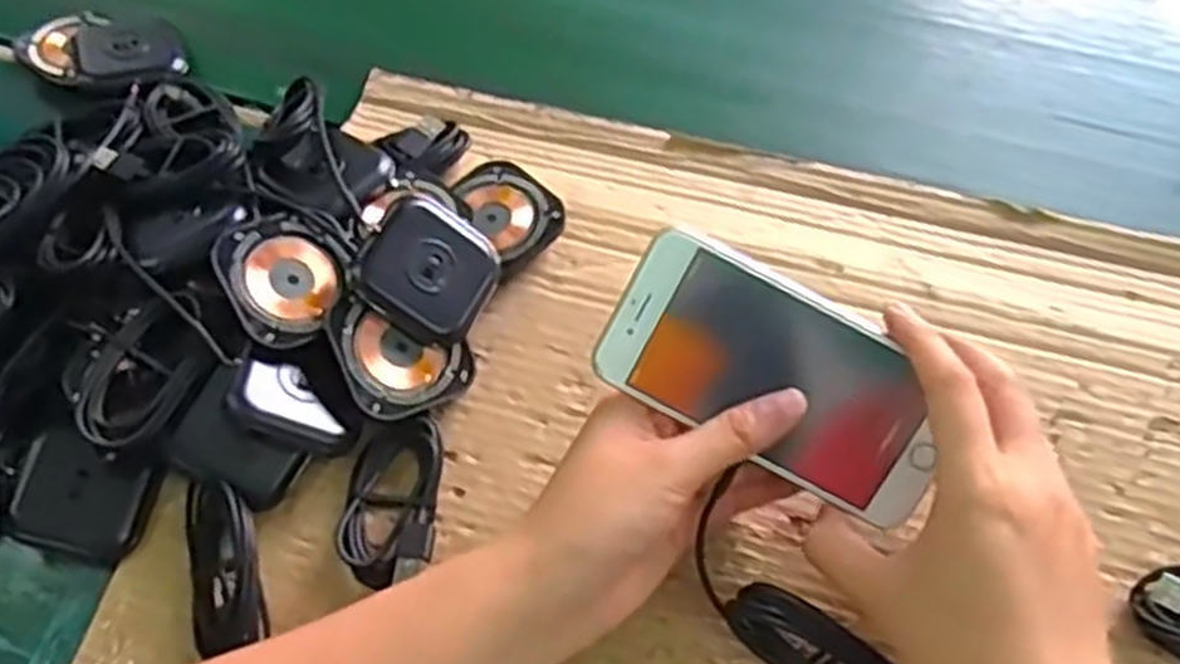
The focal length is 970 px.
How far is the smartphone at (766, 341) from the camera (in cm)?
36.9
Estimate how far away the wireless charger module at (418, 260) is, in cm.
43.8
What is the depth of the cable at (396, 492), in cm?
42.0
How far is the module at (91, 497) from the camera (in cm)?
42.6
